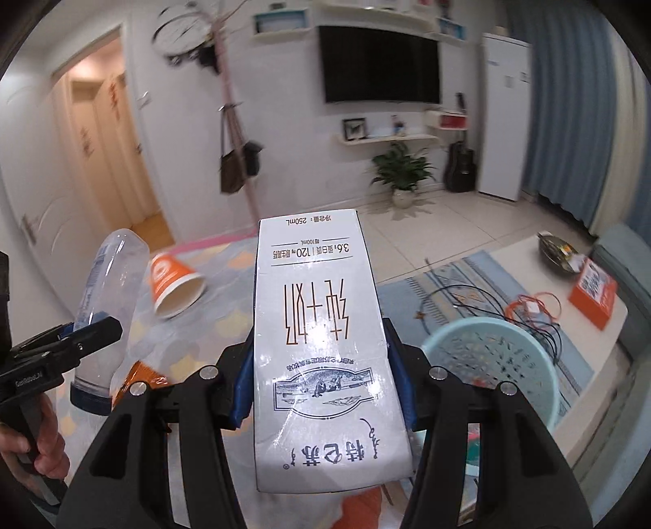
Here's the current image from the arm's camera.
Question: the depth at point [274, 294]?
Answer: approximately 10.4 cm

Question: Could you check which is nearer to the camera, point [132, 213] or point [158, 159]?
Answer: point [158, 159]

Question: Compute the depth of point [481, 382] in camera coordinates.
Answer: approximately 41.0 cm

